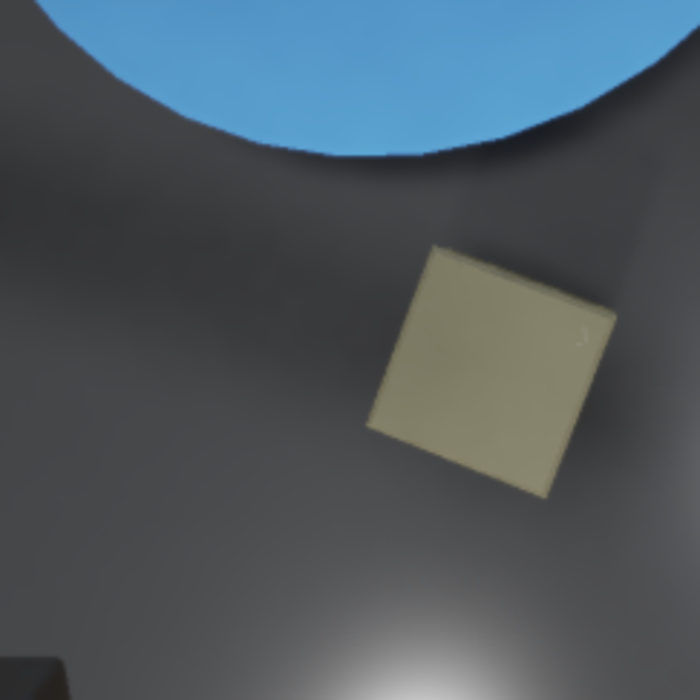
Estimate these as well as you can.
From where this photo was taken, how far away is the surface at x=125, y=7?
~25.1 cm
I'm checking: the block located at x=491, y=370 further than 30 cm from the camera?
No
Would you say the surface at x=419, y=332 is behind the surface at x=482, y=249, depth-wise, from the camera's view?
No
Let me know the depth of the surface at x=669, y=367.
~23.6 cm
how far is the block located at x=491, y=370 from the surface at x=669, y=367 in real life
~6.4 cm
